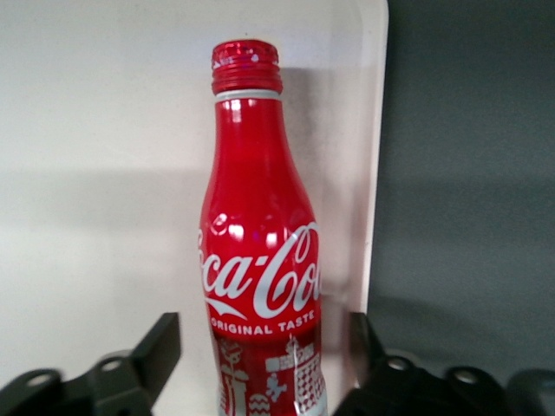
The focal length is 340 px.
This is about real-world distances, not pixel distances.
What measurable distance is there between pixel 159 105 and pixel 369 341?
153 mm

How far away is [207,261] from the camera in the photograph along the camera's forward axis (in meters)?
0.131

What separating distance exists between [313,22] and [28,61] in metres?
0.157

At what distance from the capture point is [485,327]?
17.7 cm

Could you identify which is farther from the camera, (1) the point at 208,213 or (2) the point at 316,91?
(2) the point at 316,91

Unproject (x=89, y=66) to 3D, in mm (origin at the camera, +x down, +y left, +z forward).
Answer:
(-77, 104, 179)

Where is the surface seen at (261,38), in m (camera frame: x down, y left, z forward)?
(-0.085, 0.010, 0.166)

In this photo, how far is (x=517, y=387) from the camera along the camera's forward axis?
0.177m

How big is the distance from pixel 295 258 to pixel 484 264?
110 millimetres

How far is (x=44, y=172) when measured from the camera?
0.193 meters

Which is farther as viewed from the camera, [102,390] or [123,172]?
[123,172]

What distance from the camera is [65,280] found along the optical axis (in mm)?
203

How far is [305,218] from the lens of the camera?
13.1 cm

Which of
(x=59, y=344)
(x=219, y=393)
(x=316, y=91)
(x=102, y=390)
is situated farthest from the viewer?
(x=59, y=344)

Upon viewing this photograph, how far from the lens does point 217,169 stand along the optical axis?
13.2 centimetres

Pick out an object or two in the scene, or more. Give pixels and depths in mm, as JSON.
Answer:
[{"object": "pale beige tray", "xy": [104, 172], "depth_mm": 188}, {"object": "coke bottle", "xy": [259, 252], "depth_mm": 123}]

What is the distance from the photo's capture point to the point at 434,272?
0.576 feet
